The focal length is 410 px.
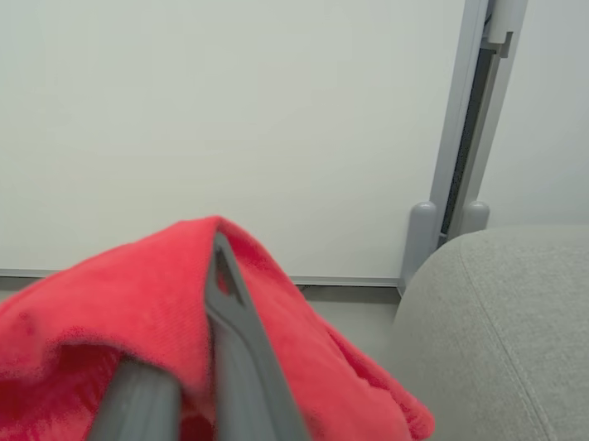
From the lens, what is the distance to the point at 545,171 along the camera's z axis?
2.364 feet

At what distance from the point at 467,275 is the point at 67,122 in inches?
24.71

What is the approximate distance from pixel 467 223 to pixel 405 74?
28.3cm

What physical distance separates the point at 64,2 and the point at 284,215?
1.626 feet

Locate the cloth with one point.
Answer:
(46, 392)

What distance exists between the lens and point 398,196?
732mm

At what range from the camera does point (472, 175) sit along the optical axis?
0.722 metres

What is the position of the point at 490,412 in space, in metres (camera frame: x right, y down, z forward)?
(0.132, 0.133, 0.308)

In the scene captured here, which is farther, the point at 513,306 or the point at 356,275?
the point at 356,275

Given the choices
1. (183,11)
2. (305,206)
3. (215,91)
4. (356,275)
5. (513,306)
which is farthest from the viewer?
(356,275)

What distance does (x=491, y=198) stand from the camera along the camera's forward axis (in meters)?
0.744

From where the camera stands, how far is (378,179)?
71.5 centimetres

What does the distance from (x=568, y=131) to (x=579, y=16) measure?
0.163m

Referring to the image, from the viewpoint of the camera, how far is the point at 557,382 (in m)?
0.296

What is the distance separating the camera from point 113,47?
1.907 ft

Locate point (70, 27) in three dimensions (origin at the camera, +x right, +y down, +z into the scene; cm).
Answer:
(-34.0, -30.0, 56.2)

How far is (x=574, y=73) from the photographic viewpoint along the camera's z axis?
0.641 meters

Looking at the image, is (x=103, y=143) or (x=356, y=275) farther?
(x=356, y=275)
